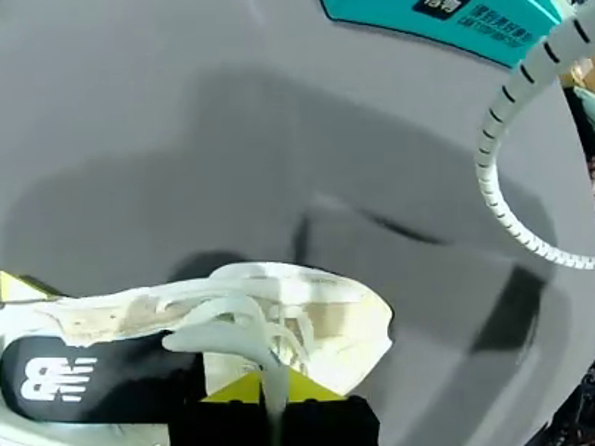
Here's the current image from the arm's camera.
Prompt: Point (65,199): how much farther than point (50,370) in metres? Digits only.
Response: 0.053

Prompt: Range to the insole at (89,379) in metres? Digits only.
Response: 0.141

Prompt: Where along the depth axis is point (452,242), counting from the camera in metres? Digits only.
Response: 0.282

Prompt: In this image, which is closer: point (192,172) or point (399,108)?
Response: point (192,172)

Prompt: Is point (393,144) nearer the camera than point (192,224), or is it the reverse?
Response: point (192,224)

